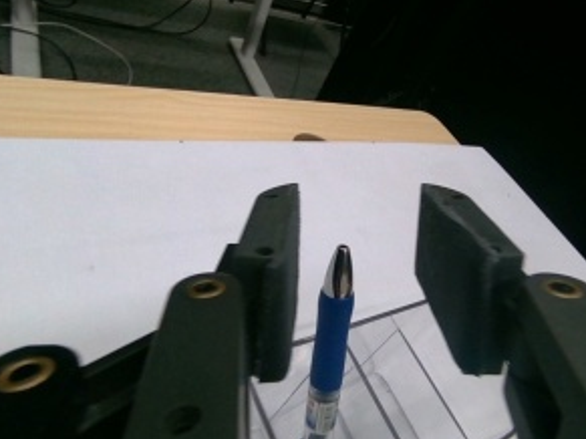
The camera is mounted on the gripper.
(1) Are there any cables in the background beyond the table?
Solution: Yes, there are.
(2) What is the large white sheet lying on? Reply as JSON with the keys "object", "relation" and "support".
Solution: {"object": "white sheet", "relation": "on", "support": "wooden table"}
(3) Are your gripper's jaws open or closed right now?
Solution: The gripper's jaws are open, with a wide gap between them.
(4) What is the distance between the camera and pixel <500, 97>?
Solution: 101.9 centimetres
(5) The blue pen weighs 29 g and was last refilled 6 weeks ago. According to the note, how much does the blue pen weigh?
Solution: The blue pen weighs 29 g.
(6) Pixel <115, 234> is how far from the camera?
Solution: 27.5 centimetres
